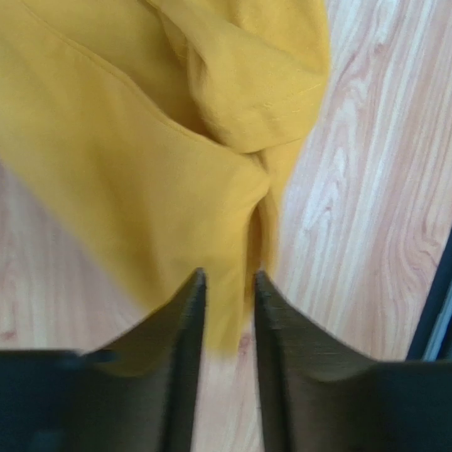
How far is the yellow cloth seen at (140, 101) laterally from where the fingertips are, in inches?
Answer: 1.6 in left.
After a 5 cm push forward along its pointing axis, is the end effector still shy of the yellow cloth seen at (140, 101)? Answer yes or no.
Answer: Yes.
